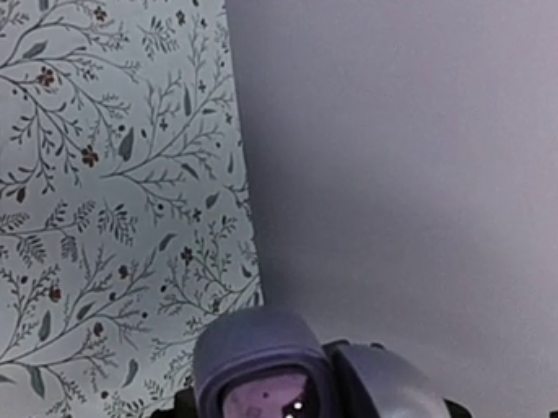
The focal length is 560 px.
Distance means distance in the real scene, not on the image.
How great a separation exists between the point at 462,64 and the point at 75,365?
0.513 metres

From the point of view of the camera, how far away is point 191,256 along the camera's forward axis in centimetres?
56.2

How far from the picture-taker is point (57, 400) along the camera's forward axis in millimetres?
386

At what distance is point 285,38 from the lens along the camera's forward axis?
26.99 inches

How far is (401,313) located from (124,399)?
1.234 feet

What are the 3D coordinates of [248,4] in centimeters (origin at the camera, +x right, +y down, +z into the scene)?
(-4.0, -26.9, 69.6)

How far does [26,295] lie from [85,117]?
0.497 feet

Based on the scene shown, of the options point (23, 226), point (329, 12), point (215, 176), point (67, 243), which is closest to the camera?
point (23, 226)

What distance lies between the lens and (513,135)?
1.958 feet

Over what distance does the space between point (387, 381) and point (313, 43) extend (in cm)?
62.8

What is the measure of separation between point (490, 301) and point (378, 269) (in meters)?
0.148

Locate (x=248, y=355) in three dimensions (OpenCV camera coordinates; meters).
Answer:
(-0.005, 0.026, 0.097)

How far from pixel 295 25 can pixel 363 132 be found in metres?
0.162

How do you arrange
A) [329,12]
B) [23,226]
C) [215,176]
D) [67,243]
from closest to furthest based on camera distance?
[23,226] < [67,243] < [215,176] < [329,12]

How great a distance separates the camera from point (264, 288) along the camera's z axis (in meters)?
0.764

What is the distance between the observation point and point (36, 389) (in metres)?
0.368

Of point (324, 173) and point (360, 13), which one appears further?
point (324, 173)

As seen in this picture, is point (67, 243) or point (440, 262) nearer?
point (67, 243)

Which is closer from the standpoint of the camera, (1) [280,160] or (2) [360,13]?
(2) [360,13]

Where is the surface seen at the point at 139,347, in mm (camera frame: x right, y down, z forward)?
(-125, 124, 477)

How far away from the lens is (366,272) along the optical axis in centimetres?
70.1

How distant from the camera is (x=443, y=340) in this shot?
676 millimetres

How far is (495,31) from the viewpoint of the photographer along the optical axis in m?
0.582
